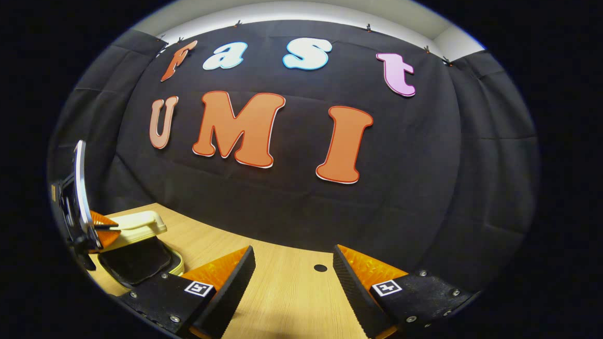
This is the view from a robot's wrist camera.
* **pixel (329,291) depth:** 39.8 cm
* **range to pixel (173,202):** 64.5 cm
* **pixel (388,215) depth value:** 59.2 cm
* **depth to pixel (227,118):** 56.7 cm
